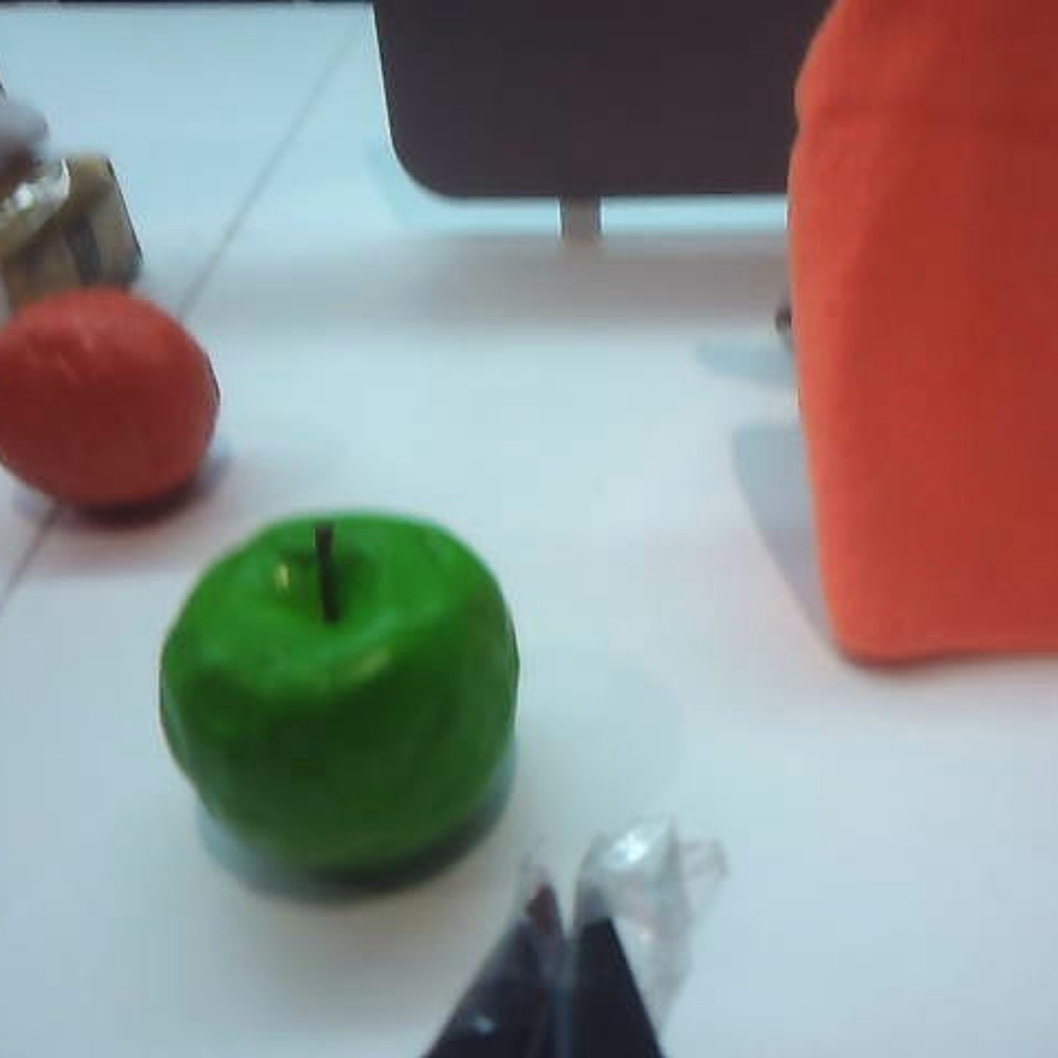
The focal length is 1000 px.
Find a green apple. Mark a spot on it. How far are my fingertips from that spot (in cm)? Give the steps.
Where the fingertips would meet: at (564, 932), depth ≈ 9.5 cm
Green apple: at (342, 691), depth ≈ 20.4 cm
Ahead = object depth - fingertip depth = 20.4 - 9.5 = 10.9 cm
Right of the fingertips ≈ -5.6 cm
Down from the fingertips ≈ -0.5 cm
Distance = √(ahead² + right² + down²) = √(10.9² + (-5.6)² + (-0.5)²) = 12.3 cm
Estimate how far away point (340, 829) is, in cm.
21.6
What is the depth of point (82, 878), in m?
0.24
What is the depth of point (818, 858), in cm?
25.1
